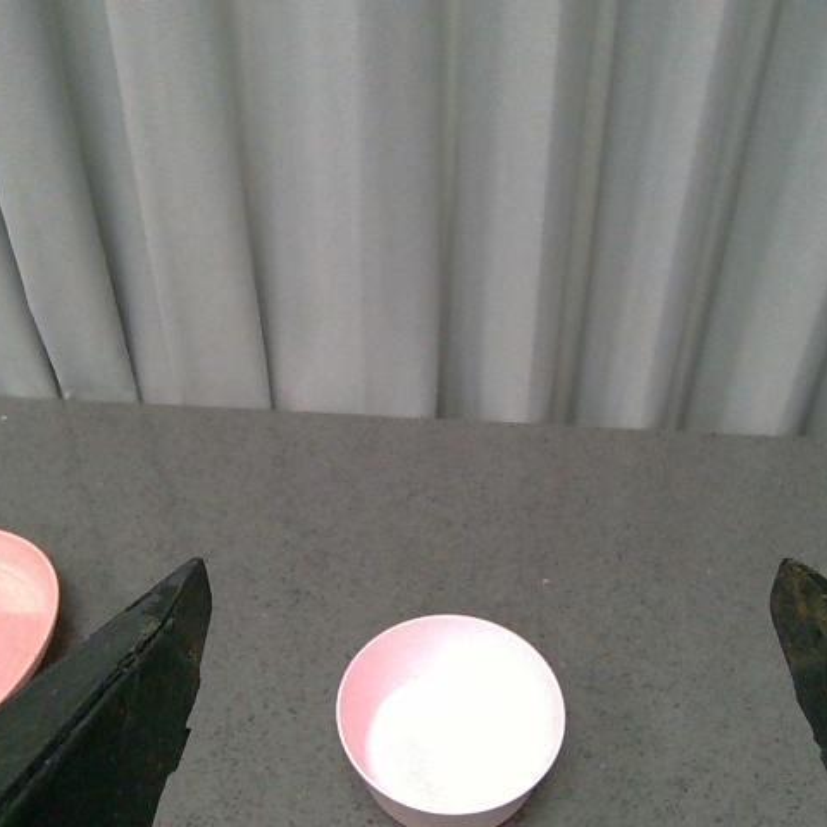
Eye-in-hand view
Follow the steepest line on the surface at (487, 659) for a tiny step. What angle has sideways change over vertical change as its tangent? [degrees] 22°
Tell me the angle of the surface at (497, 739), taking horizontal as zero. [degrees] 9°
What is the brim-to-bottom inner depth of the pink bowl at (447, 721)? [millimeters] 43 mm
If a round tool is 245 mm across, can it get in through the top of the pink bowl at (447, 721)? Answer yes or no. no
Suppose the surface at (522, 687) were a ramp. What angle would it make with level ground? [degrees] 71°
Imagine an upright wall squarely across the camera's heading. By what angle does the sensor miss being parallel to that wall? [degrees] 30°
